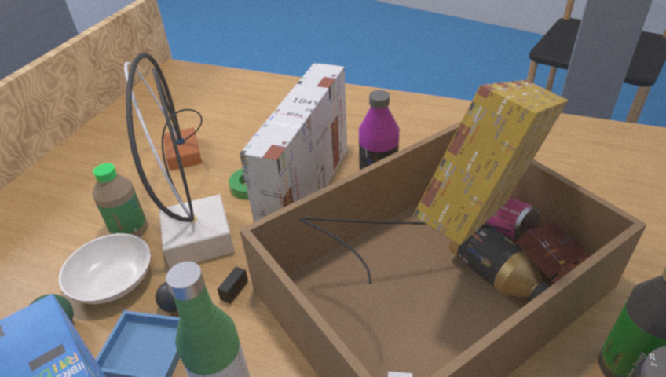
The point at column 339, row 125 is at a depth of 89 cm.
The box at column 488, row 156 lies at roughly 51 cm from the camera.
Between the bottle at column 500, row 263 and the point at column 316, row 109, the nearer to the camera turns out to be the bottle at column 500, row 263.
The distance from the camera to the block at column 232, row 284 is 70 cm.
The straight-line distance between the bottle at column 500, row 263 and the box at column 488, row 156 is 21 cm.
The picture puts the point at column 642, row 258 at a depth of 73 cm.
